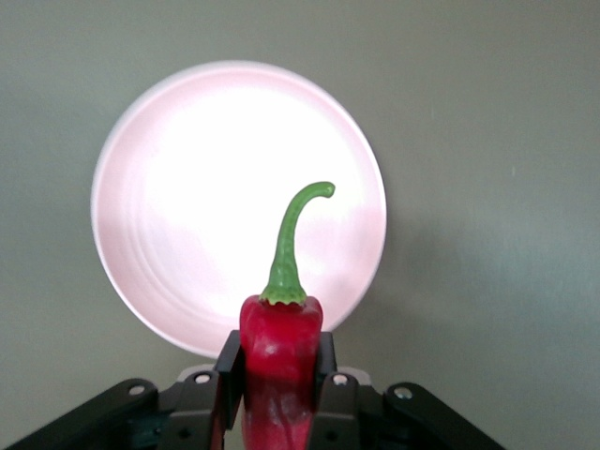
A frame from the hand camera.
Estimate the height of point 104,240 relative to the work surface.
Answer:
approximately 1.1 inches
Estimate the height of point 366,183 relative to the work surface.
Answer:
approximately 0.8 inches
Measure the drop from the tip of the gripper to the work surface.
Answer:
approximately 4.3 inches
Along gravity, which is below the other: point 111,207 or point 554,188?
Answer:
point 554,188
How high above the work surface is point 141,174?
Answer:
approximately 0.6 inches
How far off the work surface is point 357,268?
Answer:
approximately 0.7 inches
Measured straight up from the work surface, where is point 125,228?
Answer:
approximately 0.7 inches
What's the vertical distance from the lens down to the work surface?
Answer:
approximately 10.6 inches
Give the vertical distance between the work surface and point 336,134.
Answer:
approximately 0.7 inches
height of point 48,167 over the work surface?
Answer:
approximately 0.0 inches
